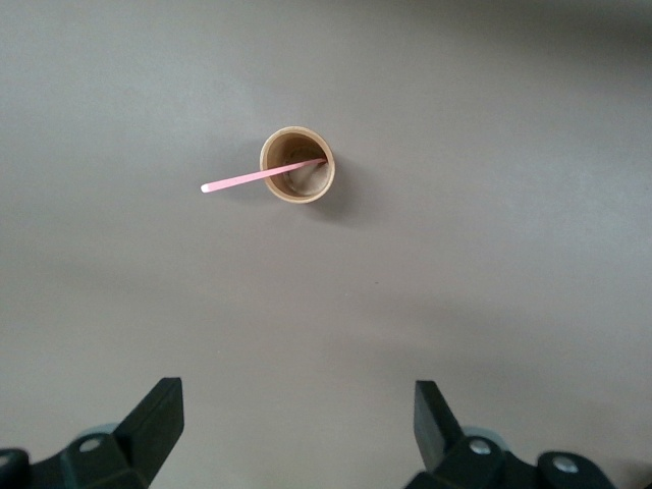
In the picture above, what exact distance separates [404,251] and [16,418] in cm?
66.0

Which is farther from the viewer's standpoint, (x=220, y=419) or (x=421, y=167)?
(x=220, y=419)

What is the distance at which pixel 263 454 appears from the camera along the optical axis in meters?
0.614

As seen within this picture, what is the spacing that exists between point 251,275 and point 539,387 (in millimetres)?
458

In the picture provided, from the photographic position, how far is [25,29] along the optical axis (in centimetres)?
53.2

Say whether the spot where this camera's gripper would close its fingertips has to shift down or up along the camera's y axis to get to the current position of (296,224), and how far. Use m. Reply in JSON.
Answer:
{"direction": "up", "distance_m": 0.090}

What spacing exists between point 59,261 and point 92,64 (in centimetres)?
28.5

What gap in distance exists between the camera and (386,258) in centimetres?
56.2

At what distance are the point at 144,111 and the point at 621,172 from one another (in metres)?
0.662

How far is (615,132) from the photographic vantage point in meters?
0.525

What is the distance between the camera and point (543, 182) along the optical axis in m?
0.538

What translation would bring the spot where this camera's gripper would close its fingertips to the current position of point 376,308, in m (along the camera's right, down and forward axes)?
(0.080, 0.030, 0.409)

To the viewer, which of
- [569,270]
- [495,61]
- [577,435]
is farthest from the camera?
[577,435]

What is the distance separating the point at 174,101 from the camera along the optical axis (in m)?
0.539

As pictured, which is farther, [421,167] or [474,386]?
[474,386]

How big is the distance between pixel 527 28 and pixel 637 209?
289 mm

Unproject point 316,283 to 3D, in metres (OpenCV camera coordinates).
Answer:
(-0.018, 0.054, 0.571)

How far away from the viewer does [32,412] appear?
617mm

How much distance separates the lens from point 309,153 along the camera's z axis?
53.7cm

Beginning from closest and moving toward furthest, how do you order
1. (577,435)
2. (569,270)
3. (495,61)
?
(495,61)
(569,270)
(577,435)

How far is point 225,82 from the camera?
53.3cm

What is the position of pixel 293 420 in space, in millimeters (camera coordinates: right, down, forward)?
(-53, 268, 604)

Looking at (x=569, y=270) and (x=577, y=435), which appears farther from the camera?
(x=577, y=435)

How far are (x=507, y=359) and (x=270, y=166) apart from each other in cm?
43.8

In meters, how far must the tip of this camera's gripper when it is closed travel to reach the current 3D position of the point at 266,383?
0.465

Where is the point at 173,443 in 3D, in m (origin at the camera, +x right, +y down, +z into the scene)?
(-0.056, 0.071, 0.141)

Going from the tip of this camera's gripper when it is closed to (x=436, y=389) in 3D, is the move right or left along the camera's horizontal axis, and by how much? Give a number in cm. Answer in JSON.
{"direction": "right", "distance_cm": 4.8}
